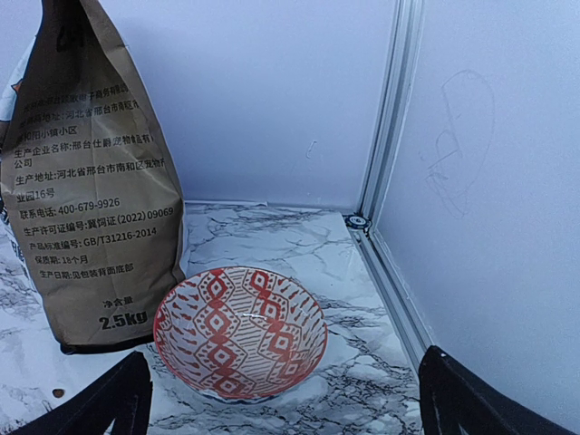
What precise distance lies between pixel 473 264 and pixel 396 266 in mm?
159

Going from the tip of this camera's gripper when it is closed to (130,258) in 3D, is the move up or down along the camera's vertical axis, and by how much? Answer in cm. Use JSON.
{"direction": "up", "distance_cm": 2.3}

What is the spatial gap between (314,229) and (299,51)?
0.253 m

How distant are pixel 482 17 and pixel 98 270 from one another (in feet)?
1.369

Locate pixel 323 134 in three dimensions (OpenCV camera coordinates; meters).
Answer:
(0.061, -0.123, 0.462)

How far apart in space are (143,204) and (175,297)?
7.7 cm

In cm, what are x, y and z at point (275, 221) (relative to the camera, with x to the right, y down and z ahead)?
(-1.0, 0.9, 43.5)

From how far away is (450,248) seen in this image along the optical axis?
12.19 inches

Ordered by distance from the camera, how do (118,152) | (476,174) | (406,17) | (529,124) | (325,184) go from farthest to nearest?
(325,184)
(406,17)
(476,174)
(529,124)
(118,152)

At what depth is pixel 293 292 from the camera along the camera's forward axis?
0.808 ft

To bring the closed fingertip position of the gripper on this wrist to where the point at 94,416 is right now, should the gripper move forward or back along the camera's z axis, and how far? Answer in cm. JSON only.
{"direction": "back", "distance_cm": 3.6}

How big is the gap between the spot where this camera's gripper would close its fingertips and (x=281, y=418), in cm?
13.5

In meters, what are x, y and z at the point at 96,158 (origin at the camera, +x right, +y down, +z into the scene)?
(-0.116, -0.036, 0.168)

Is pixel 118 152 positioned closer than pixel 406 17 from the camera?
Yes

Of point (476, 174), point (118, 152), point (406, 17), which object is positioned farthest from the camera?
point (406, 17)

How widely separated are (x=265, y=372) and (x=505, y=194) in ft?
0.836

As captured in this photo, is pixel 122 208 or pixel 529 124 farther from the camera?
pixel 529 124

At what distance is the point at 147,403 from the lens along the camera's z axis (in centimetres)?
8.6

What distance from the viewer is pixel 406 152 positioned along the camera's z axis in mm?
417

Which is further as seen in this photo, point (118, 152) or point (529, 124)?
point (529, 124)

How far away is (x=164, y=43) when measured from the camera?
0.375 m

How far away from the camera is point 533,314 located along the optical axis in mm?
185

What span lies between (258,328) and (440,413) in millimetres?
193

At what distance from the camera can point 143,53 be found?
37.6cm

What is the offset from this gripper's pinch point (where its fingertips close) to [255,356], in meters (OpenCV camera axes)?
(-0.023, 0.061, 0.139)

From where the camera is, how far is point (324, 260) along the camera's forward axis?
365mm

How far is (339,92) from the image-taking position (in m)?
0.434
